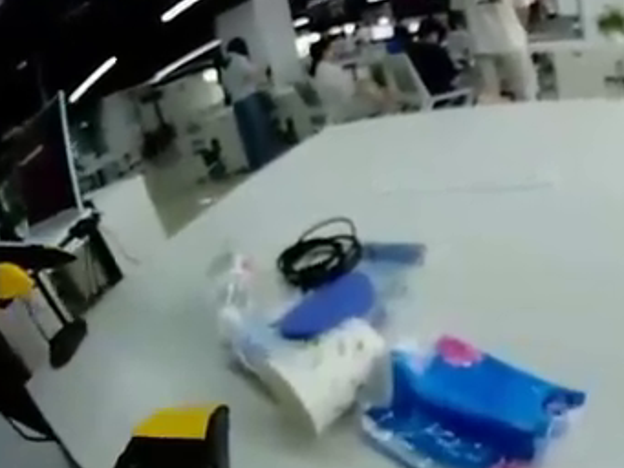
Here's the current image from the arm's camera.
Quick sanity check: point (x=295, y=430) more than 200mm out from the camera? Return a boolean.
true
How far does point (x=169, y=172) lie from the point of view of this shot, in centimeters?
513.9
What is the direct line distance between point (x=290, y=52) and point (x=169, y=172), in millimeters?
2610
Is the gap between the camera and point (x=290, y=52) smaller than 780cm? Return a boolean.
true
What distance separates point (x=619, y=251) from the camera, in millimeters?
306
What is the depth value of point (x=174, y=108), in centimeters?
544.9
